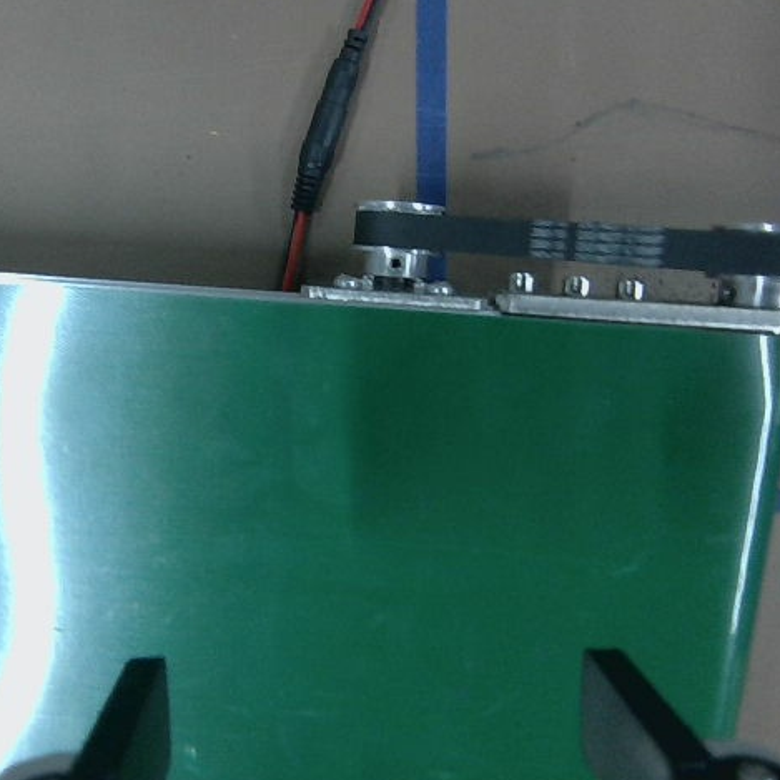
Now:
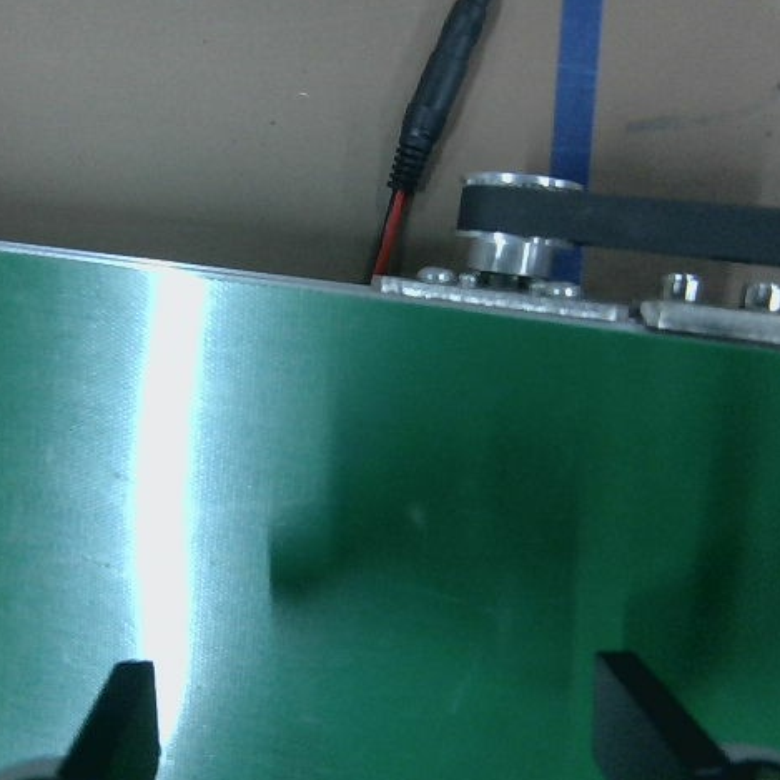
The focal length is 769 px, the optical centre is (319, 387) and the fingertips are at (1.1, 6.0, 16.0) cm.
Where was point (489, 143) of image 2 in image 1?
[369, 171]
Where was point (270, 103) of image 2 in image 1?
[185, 141]
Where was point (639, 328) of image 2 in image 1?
[496, 313]
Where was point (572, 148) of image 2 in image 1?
[432, 174]
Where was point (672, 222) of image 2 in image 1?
[511, 236]
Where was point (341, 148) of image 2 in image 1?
[249, 177]
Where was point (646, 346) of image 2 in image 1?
[502, 326]
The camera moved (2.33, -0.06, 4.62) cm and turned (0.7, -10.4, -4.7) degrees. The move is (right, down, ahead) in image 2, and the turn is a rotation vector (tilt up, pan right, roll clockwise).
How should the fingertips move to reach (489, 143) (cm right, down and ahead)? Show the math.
In image 1: (369, 171)
Lens distortion: small
With the camera's turn undone = (369, 171) rotated by (-0.7, 10.4, 4.7) degrees = (530, 185)
Parallax in y = 185 − 143 = 42 px
Pixels from centre = 185 − 387 = -202 px
Depth = (focal length × move down − pixels from centre × move ahead) / parallax = (769 × (-0.06) − (-202) × 4.62) / 42 = (-46.14 − (-933.24)) / 42 = 887.1 / 42 = 21.1 cm
Right of the camera = (x − centre x) × depth / focal length = (489 − 319) × 21.1 / 769 = 4.7 cm
Down from the camera = (y − centre y) × depth / focal length = (143 − 387) × 21.1 / 769 = -6.7 cm
From the fingertips = (right, down, depth) − fingertips = (4.7, -6.7, 21.1) − (1.1, 6.0, 16.0) = (3.6, -12.7, 5.1) cm
Between the fingers? no
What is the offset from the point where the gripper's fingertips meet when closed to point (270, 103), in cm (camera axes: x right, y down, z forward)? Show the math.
In image 1: (185, 141)
Lens distortion: small
With the camera's turn undone = (185, 141) rotated by (-0.7, 10.4, 4.7) degrees = (346, 150)
Parallax in x = 346 − 270 = 76 px
Pixels from centre = 346 − 319 = 27 px
Depth = (focal length × move right − pixels from centre × move ahead) / parallax = (769 × 2.33 − 27 × 4.62) / 76 = (1791.77 − 124.74) / 76 = 1667.03 / 76 = 21.9 cm
Right of the camera = (x − centre x) × depth / focal length = (270 − 319) × 21.9 / 769 = -1.4 cm
Down from the camera = (y − centre y) × depth / focal length = (103 − 387) × 21.9 / 769 = -8.1 cm
From the fingertips = (right, down, depth) − fingertips = (-1.4, -8.1, 21.9) − (1.1, 6.0, 16.0) = (-2.5, -14.1, 5.9) cm
Between the fingers? no
